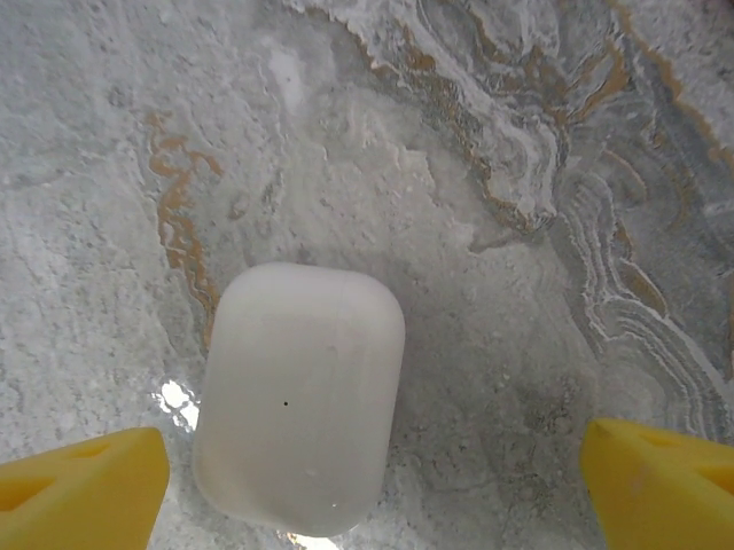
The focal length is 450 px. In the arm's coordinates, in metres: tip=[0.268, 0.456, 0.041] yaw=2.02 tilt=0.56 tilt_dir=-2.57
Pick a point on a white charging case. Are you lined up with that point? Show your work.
White charging case: pixel (291, 440)
Where the gripper would land: (374, 442)
Offset right in the image ≈ -0.017 m
Offset up in the image ≈ 0.001 m
Image right, in the arm's axes = (cos(yaw), sin(yaw)) = (cos(2.02), sin(2.02)) = (-0.434, 0.901)
Image up, in the arm's axes = (-sin(yaw), cos(yaw)) = (-0.901, -0.434)
Move = offset right × image right + offset up × image up = -0.017 × (-0.434, 0.901) + 0.001 × (-0.901, -0.434) = (0.006, -0.016) m
New position = tip + move = (0.268, 0.456) + (0.006, -0.016) = (0.274, 0.440) m
Distance to move = √(0.006² + (-0.016)²) = 0.017 m
Lined up (within 0.02 m)? 0.017 < 0.02, so yes
